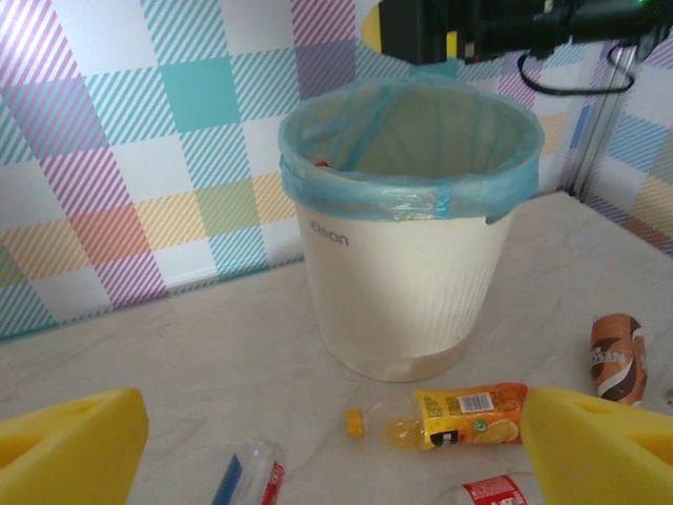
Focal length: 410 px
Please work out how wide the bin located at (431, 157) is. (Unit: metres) That'd be about 0.211 m.
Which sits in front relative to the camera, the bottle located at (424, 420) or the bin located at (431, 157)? It's the bottle.
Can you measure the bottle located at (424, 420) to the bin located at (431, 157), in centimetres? 33.3 cm or so.
